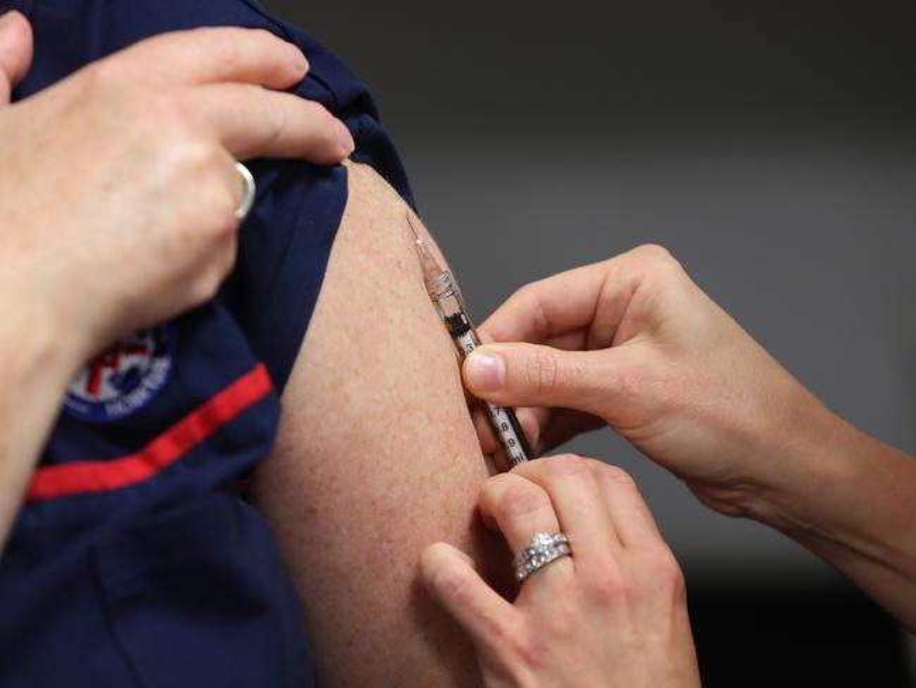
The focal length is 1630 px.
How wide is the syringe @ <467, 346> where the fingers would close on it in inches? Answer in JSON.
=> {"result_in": 0.3}
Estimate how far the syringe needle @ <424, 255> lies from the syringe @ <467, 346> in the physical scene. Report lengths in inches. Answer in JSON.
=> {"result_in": 1.2}
